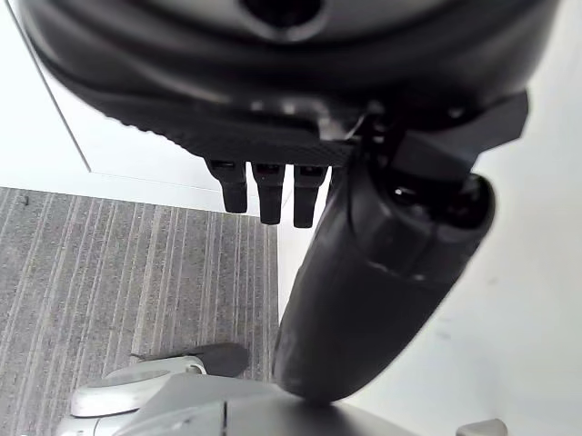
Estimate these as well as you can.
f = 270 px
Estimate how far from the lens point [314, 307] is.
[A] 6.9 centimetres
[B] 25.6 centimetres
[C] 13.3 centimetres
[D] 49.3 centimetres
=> A
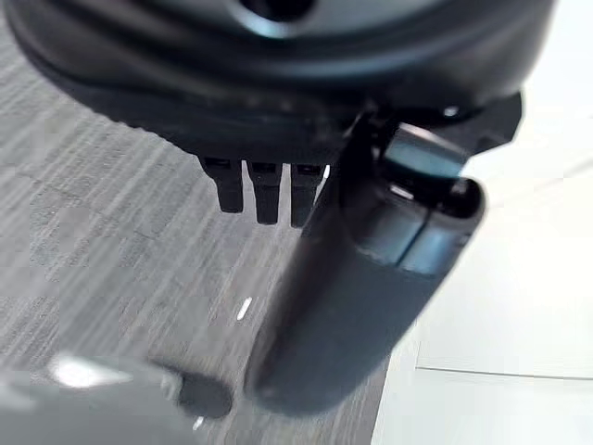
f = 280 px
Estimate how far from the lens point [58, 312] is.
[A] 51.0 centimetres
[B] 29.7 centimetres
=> A
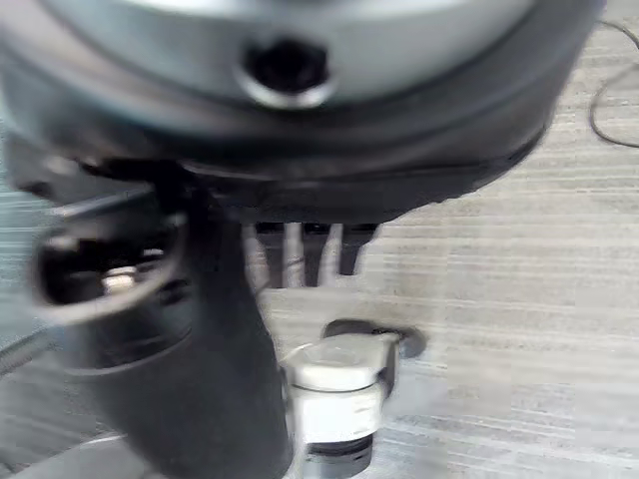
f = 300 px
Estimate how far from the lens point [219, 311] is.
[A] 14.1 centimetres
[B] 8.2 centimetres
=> B
